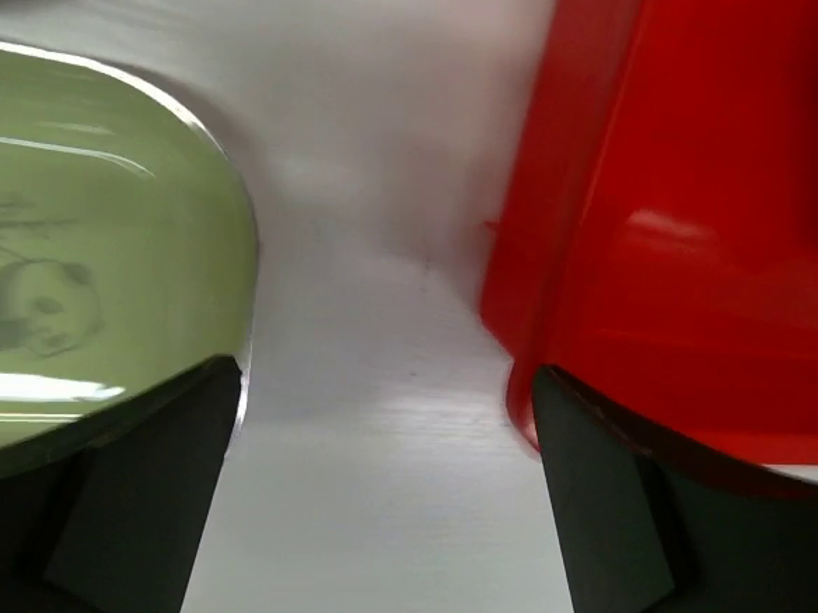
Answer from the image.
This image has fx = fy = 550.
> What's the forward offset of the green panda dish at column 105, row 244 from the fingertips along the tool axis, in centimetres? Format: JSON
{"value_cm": 5.0}
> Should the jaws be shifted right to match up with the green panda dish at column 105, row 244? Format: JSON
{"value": false}
